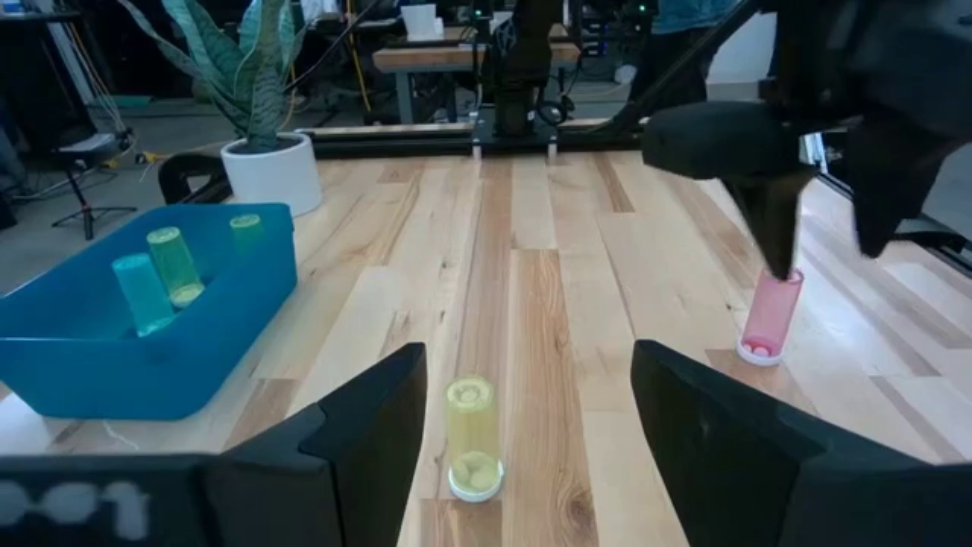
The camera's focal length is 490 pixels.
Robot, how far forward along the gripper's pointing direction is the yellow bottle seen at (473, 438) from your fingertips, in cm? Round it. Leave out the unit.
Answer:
9
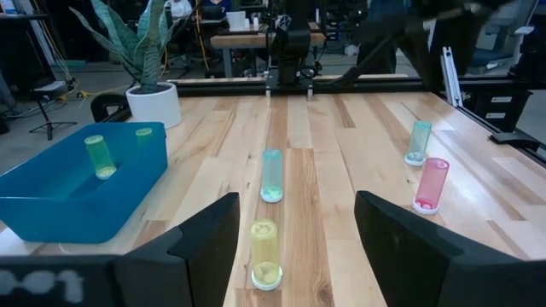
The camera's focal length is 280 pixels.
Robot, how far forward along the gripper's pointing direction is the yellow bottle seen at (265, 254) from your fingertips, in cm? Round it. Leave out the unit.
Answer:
9
